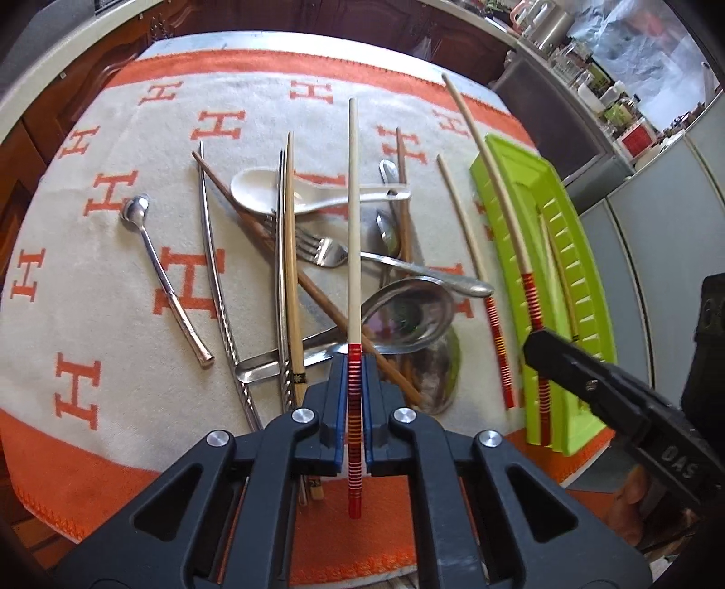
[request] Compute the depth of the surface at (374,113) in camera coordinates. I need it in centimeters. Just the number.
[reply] 25
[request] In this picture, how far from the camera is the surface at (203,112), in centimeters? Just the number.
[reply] 20
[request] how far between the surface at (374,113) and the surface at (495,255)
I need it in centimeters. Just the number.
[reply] 19
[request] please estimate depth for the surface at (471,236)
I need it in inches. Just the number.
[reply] 9
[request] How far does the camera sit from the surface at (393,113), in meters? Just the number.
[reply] 0.26
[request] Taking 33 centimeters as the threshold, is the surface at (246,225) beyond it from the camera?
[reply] No.
